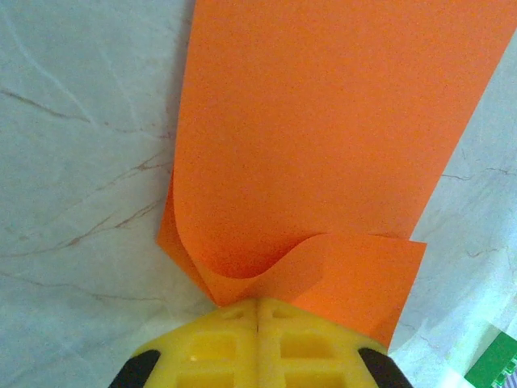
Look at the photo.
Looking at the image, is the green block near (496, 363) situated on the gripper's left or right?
right

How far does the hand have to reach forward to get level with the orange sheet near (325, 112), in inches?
about 0.3 in

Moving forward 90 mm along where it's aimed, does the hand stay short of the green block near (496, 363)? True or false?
true

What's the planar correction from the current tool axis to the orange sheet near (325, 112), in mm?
16 mm to the right, then 57 mm up

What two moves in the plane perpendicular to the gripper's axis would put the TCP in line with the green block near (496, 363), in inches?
9.5 in to the right, then 8.5 in down

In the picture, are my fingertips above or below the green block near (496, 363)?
above

